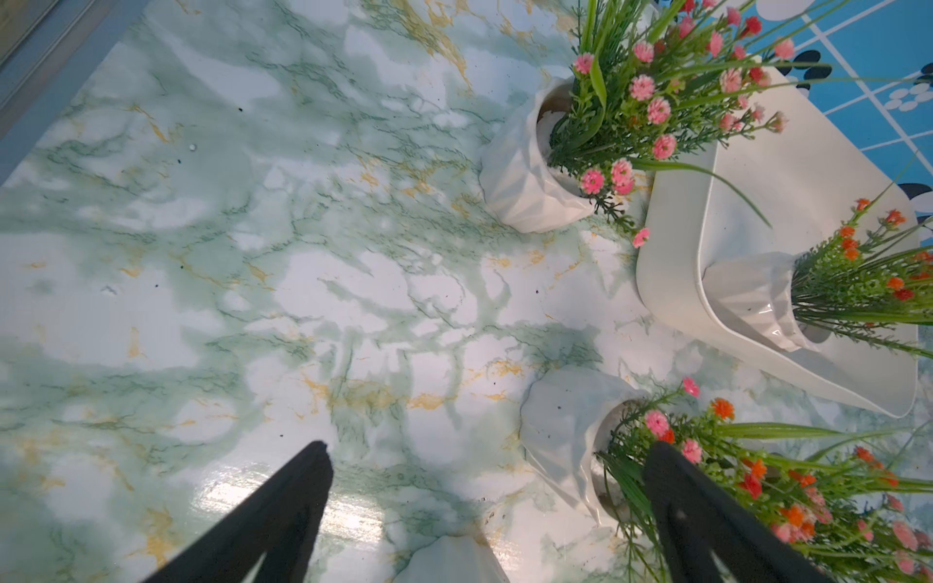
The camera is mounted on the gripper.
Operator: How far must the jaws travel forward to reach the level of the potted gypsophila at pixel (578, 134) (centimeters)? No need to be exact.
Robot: Approximately 14 centimeters.
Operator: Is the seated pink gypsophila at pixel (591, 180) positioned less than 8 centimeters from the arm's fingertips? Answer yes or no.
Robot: No.
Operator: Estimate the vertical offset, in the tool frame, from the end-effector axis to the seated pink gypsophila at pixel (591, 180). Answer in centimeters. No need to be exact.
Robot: Up: 6 centimeters.
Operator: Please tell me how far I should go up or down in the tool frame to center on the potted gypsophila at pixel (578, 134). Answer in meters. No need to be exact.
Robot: Up: 0.07 meters.
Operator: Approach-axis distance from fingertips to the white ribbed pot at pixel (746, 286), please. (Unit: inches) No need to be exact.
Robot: Approximately 8 inches.
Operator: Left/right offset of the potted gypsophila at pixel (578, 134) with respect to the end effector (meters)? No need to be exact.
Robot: Right: 0.06 meters.
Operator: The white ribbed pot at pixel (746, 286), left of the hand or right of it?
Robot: Right.
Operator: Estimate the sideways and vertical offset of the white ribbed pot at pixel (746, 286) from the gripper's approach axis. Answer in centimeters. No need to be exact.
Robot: Right: 24 centimeters / down: 6 centimeters.
